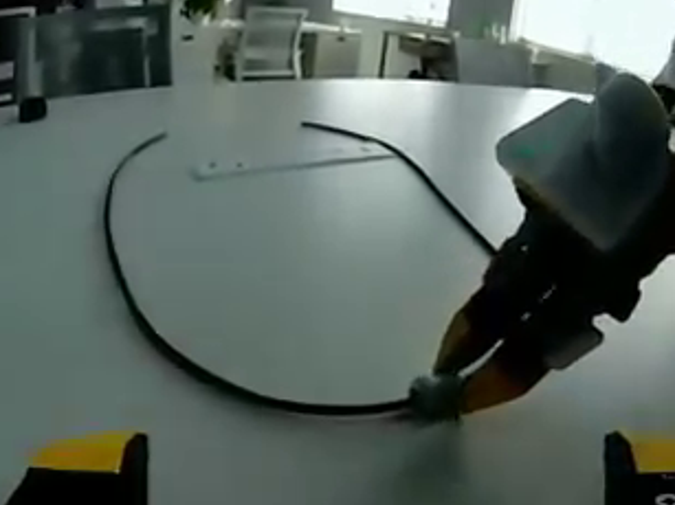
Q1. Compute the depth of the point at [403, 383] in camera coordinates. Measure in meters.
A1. 0.286 meters

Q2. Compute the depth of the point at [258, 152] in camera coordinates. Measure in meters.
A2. 0.643 meters

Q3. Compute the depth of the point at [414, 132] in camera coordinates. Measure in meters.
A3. 0.816 meters

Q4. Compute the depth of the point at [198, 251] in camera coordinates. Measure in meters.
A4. 0.402 meters

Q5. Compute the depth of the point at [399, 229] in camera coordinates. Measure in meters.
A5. 0.473 meters

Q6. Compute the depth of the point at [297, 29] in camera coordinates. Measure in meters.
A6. 3.263 meters

